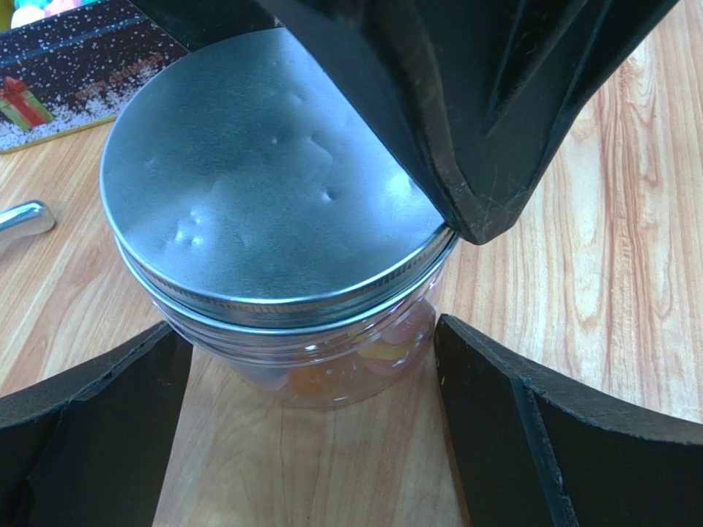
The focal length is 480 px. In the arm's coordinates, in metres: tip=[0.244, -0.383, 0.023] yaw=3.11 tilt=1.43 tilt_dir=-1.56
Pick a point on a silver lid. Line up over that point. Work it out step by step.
Silver lid: pixel (278, 225)
Spot straight below the gripper: (314, 328)
Offset right in the picture ≈ 0.008 m (as if seen from straight overhead; perspective puts the point's pixel left of the landing spot)
Offset up in the picture ≈ -0.008 m (as if seen from straight overhead; perspective puts the point's pixel above the landing spot)
Picture right, in the arm's axes = (cos(yaw), sin(yaw)) = (cos(3.11), sin(3.11)) = (-1.000, 0.032)
Picture up, in the arm's axes = (-sin(yaw), cos(yaw)) = (-0.032, -1.000)
Move = offset right × picture right + offset up × picture up = 0.008 × (-1.000, 0.032) + (-0.008) × (-0.032, -1.000) = (-0.008, 0.008) m
Target = tip + move = (0.244, -0.383) + (-0.008, 0.008) = (0.236, -0.375) m
Length of the move = √((-0.008)² + 0.008²) = 0.011 m
Lined up before the move (within 0.02 m)? 0.011 < 0.02, so yes
